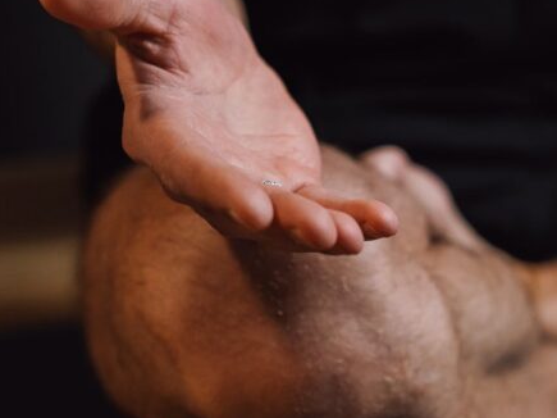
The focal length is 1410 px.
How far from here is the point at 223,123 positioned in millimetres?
635

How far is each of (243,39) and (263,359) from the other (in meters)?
0.17

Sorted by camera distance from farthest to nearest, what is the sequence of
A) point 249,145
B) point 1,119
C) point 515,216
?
1. point 1,119
2. point 515,216
3. point 249,145

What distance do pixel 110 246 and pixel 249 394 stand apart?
158 millimetres

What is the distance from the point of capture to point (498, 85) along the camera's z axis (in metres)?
1.25

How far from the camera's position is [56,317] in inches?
67.0

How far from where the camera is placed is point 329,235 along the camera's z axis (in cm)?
54

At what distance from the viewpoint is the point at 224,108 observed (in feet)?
2.12

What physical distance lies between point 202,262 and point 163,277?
0.04 metres

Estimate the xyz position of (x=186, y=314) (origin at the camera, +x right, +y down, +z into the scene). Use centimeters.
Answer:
(-5, 6, 76)

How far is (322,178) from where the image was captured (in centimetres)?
69

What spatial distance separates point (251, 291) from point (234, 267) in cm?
2

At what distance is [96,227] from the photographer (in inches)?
36.1

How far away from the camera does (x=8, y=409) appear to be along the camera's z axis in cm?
131

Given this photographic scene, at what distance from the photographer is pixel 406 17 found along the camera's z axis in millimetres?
1195

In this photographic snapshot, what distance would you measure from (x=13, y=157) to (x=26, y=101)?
0.34 feet

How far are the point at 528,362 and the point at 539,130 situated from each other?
0.34 meters

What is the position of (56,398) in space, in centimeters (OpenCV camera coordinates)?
(-21, 18, 135)

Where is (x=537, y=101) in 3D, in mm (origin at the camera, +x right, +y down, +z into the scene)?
(231, -95, 1245)

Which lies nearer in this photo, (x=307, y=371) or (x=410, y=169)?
(x=307, y=371)

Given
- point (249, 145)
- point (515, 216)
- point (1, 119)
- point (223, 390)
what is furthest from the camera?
point (1, 119)

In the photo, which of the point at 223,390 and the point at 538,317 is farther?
the point at 538,317

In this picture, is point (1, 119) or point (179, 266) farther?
point (1, 119)
